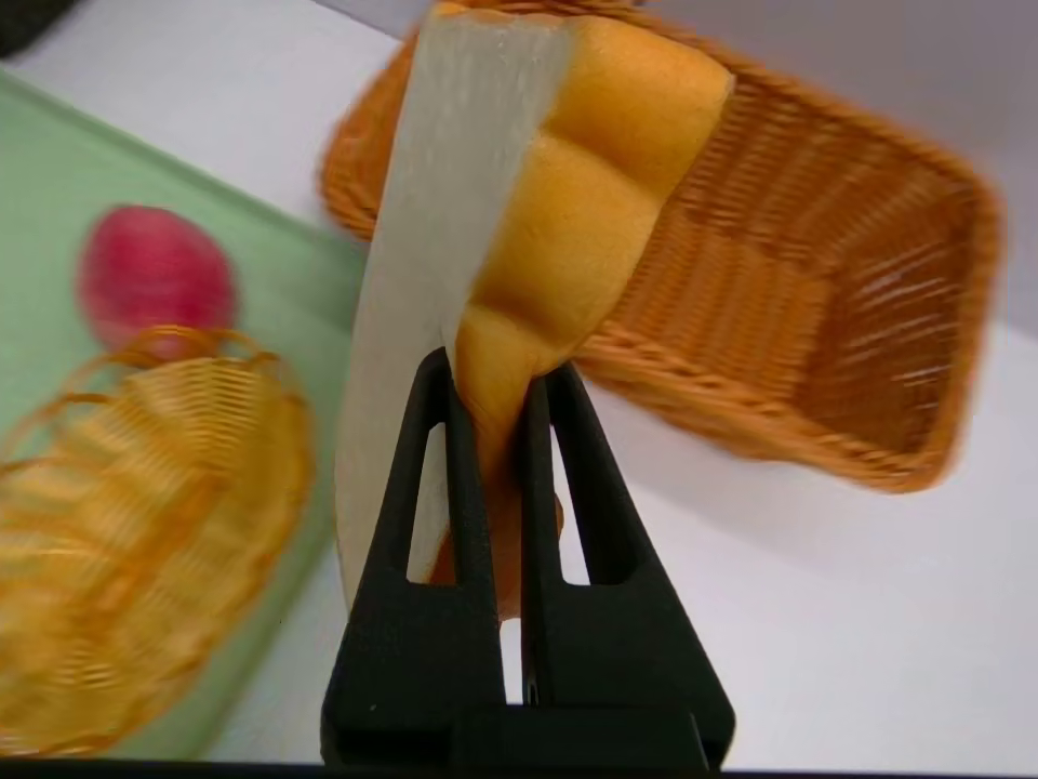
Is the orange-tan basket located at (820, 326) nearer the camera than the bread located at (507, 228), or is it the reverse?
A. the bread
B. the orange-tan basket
A. the bread
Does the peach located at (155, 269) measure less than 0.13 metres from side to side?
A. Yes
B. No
A. Yes
